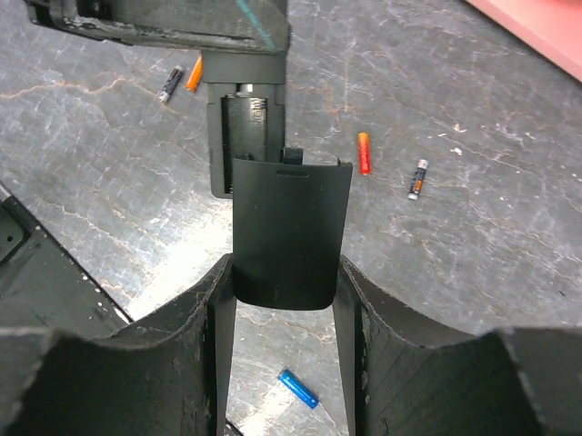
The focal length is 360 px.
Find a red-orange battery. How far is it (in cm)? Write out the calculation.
Pixel: (362, 136)
Endpoints: (363, 132), (365, 174)
Span in the image = sqrt((365 - 363)^2 + (174 - 132)^2) = 42 px
Physical span ≈ 4.4 cm
Distance = focal length * physical span / span in the image = 360 * 4.4 / 42 = 37.7 cm
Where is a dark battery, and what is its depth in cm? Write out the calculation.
Pixel: (423, 163)
Endpoints: (412, 199), (424, 160)
Span in the image = sqrt((424 - 412)^2 + (199 - 160)^2) = 41 px
Physical span ≈ 4.2 cm
Distance = focal length * physical span / span in the image = 360 * 4.2 / 41 = 36.9 cm
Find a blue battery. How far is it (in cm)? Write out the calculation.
Pixel: (287, 379)
Endpoints: (281, 372), (315, 406)
Span in the image = sqrt((315 - 281)^2 + (406 - 372)^2) = 48 px
Physical span ≈ 4.4 cm
Distance = focal length * physical span / span in the image = 360 * 4.4 / 48 = 33.0 cm
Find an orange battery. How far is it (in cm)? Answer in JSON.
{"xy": [195, 77], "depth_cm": 37.9}
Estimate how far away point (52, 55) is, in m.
0.399
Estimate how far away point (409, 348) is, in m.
0.057
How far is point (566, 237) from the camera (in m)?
0.347
